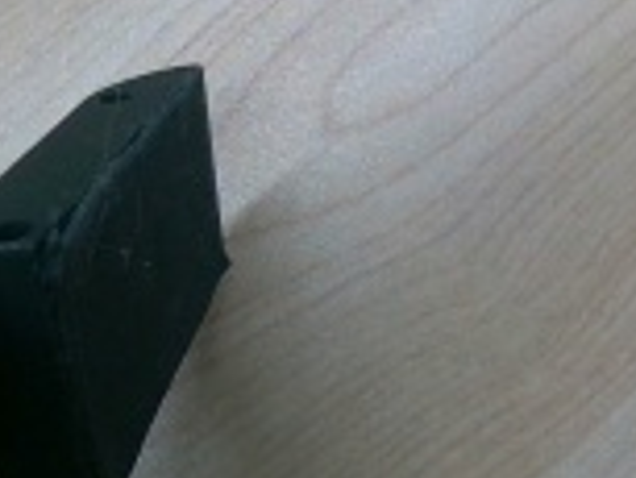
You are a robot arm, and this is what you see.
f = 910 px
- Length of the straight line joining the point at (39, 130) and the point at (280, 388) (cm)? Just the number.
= 5
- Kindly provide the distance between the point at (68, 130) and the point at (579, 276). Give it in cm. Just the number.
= 6
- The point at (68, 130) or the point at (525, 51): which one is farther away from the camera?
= point at (525, 51)
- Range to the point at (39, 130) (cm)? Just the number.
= 12
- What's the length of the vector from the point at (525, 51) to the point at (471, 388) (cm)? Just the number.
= 4
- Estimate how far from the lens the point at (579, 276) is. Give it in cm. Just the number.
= 10
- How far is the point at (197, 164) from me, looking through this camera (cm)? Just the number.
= 9
